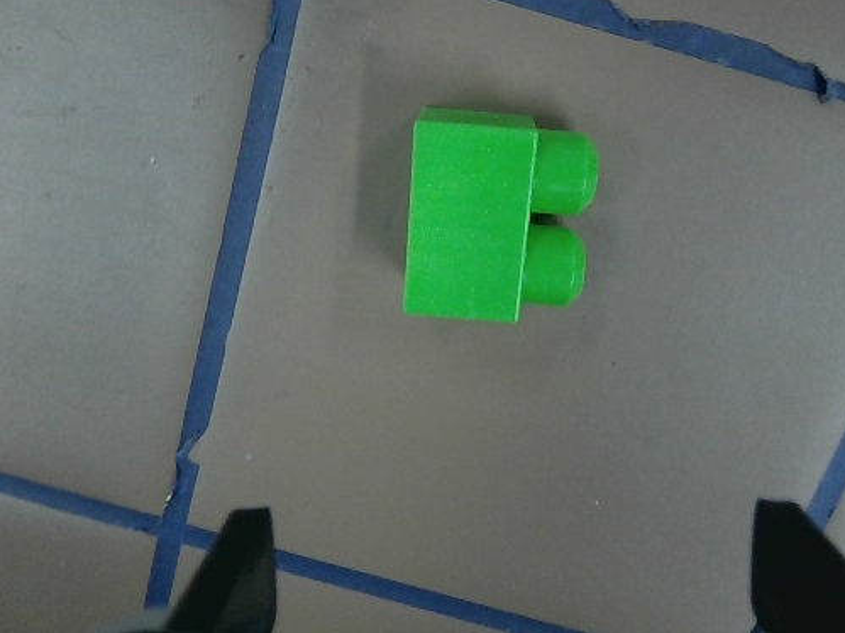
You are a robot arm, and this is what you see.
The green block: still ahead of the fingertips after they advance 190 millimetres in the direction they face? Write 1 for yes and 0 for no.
0
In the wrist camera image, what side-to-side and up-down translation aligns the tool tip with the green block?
left: 0 millimetres, then up: 69 millimetres
